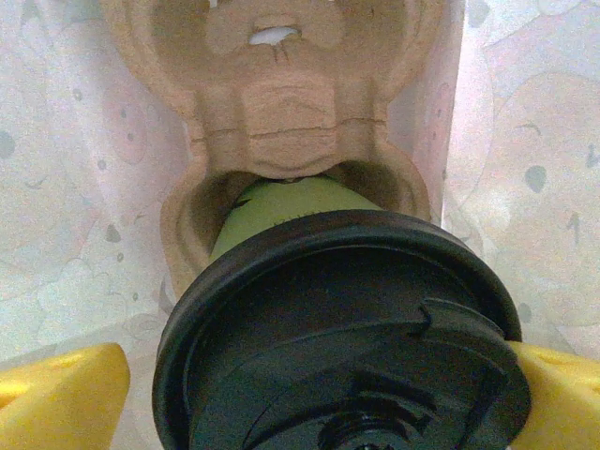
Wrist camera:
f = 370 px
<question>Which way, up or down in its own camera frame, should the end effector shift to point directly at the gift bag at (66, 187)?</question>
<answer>Up</answer>
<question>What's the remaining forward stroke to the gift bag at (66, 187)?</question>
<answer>About 9.8 cm</answer>
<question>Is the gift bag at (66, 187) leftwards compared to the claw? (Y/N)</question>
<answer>Y</answer>
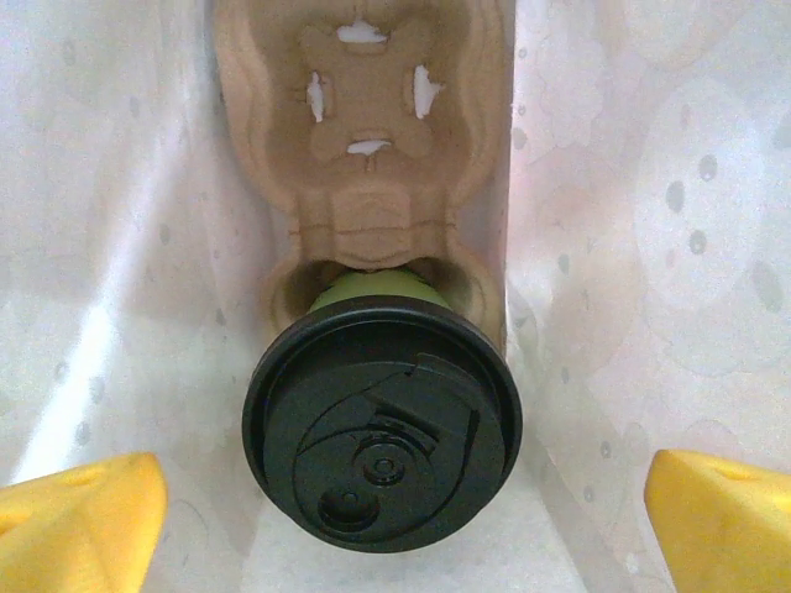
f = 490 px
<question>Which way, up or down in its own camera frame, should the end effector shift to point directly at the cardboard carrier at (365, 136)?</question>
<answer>Up</answer>
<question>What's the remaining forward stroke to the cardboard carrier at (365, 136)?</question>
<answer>About 16.8 cm</answer>
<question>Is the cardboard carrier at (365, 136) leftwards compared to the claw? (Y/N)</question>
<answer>Y</answer>
